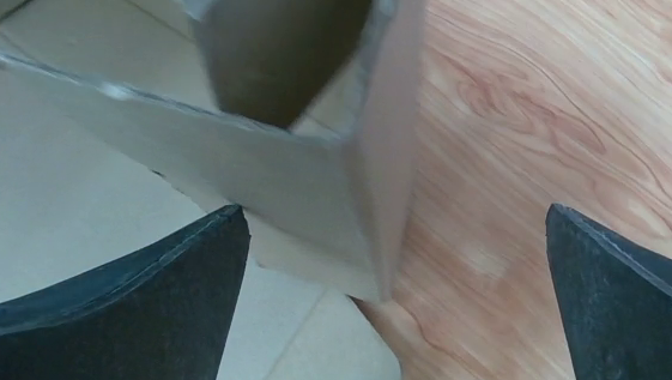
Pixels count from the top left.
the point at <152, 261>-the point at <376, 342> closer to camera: point at <152, 261>
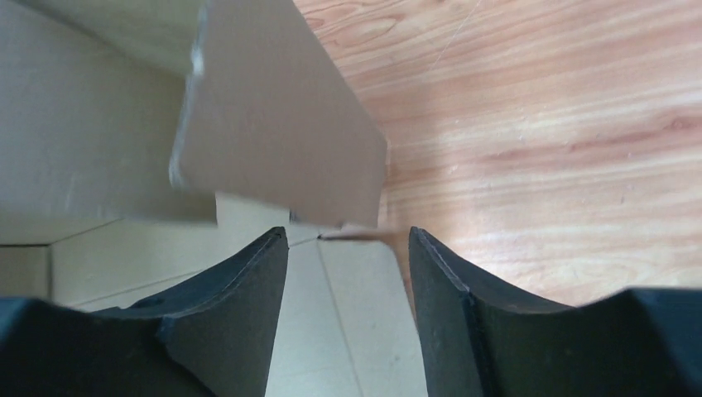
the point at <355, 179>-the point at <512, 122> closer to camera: point at <355, 179>
